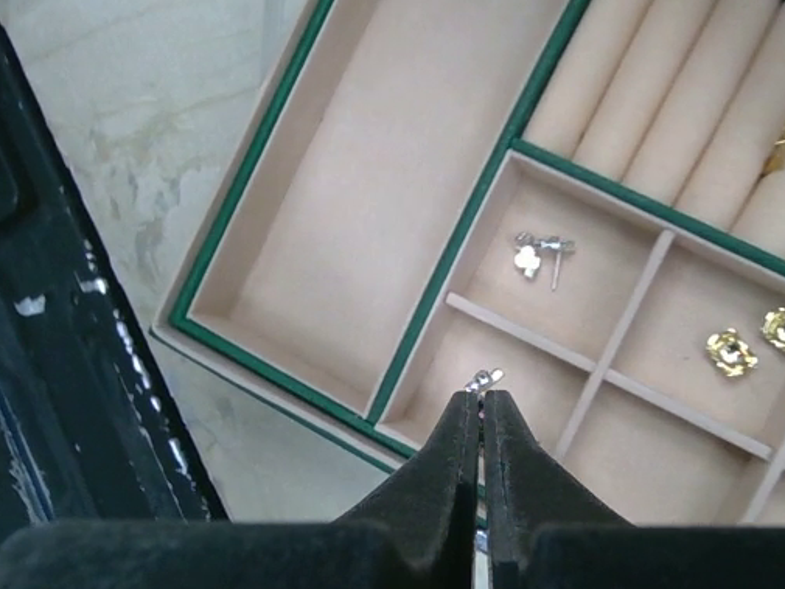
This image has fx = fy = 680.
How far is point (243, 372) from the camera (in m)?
0.188
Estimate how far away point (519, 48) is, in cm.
19.4
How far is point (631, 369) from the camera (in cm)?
18.6
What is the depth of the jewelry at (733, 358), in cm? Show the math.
True size ≈ 1.3 cm
Edge pixels: (716, 334), (745, 374)
Size in pixels = sqrt((745 - 716)^2 + (374 - 334)^2) = 49 px
Distance = focal length * true size / size in pixels = 680 * 1.3 / 49 = 18.0 cm
